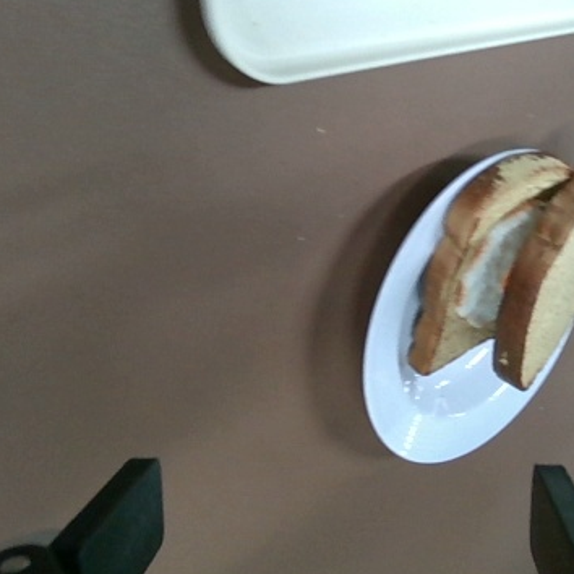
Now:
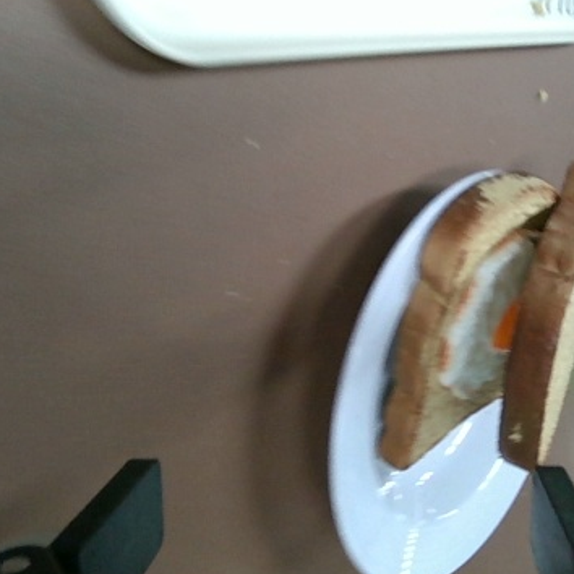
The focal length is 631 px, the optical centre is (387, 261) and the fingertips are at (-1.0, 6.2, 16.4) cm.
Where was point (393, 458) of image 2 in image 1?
[418, 366]
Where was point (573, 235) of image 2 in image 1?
[568, 211]
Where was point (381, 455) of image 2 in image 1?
[409, 363]
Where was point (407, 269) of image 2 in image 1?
[435, 227]
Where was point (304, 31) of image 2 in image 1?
[365, 46]
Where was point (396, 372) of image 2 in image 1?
[424, 302]
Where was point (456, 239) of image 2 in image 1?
[472, 208]
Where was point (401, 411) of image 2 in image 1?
[426, 331]
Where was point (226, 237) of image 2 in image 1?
[297, 199]
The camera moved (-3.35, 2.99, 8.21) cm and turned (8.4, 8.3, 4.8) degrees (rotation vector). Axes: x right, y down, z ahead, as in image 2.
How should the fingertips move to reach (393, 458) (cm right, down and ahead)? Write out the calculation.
Same point in image 1: (418, 366)
Lens distortion: small
Without the rotation = (418, 366) rotated by (-8.4, -8.3, -4.8) degrees = (339, 465)
Disparity in x = 339 - 393 = -54 px
Pixels from centre = 339 - 387 = -48 px
Depth = (focal length * move right - pixels from centre * move ahead) / disparity = (631 * (-3.35) - (-48) * 8.21) / (-54) = (-2113.85 - (-394.08)) / (-54) = -1719.77 / (-54) = 31.8 cm
Right of the camera = (x - centre x) * depth / focal length = (393 - 387) * 31.8 / 631 = 0.3 cm
Down from the camera = (y - centre y) * depth / focal length = (458 - 261) * 31.8 / 631 = 9.9 cm
From the fingertips = (right, down, depth) - fingertips = (0.3, 9.9, 31.8) - (-1.0, 6.2, 16.4) = (1.3, 3.7, 15.4) cm
Would closing now pinch that exact spot? no
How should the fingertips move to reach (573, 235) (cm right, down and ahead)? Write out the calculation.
Same point in image 1: (568, 211)
Lens distortion: small
Without the rotation = (568, 211) rotated by (-8.4, -8.3, -4.8) degrees = (471, 293)
Disparity in x = 471 - 573 = -102 px
Pixels from centre = 471 - 387 = 84 px
Depth = (focal length * move right - pixels from centre * move ahead) / disparity = (631 * (-3.35) - 84 * 8.21) / (-102) = (-2113.85 - 689.64) / (-102) = -2803.49 / (-102) = 27.5 cm
Right of the camera = (x - centre x) * depth / focal length = (573 - 387) * 27.5 / 631 = 8.1 cm
Down from the camera = (y - centre y) * depth / focal length = (235 - 261) * 27.5 / 631 = -1.1 cm
From the fingertips = (right, down, depth) - fingertips = (8.1, -1.1, 27.5) - (-1.0, 6.2, 16.4) = (9.1, -7.3, 11.1) cm
Would closing now pinch that exact spot? no
